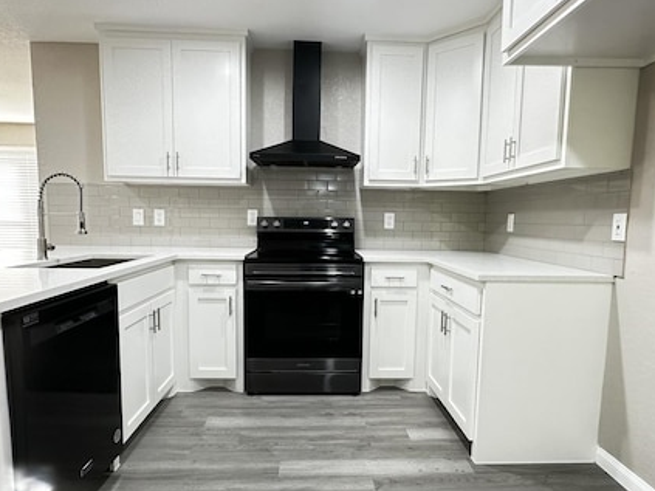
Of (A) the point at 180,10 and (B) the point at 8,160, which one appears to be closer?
(A) the point at 180,10

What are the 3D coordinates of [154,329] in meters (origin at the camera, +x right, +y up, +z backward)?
(-0.96, -0.47, -2.27)

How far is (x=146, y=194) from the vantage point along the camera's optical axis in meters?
3.15

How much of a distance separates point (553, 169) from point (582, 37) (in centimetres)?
54

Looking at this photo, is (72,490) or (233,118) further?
(233,118)

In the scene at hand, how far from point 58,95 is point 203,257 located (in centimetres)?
169

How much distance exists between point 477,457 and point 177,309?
192 centimetres

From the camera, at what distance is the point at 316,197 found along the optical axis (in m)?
3.18

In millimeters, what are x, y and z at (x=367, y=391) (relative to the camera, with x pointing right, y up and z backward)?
(273, -990, -2743)

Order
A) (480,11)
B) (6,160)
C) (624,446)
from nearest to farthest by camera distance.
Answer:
1. (624,446)
2. (480,11)
3. (6,160)

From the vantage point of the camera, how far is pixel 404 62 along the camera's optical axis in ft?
9.35

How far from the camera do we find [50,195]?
124 inches

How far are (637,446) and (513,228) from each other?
1.47 m

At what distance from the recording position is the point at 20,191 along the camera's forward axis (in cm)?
603

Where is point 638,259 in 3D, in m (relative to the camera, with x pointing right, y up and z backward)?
(1.32, -0.06, -1.74)

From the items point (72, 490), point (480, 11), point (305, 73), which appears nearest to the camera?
point (72, 490)

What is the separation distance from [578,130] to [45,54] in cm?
344

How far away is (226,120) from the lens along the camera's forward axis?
281 cm

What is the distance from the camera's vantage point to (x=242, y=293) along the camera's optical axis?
2675 millimetres

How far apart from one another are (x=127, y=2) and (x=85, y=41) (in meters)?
0.81

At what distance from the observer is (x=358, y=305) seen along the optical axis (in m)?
2.66

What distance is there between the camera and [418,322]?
272 centimetres

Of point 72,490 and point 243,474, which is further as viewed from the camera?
point 243,474
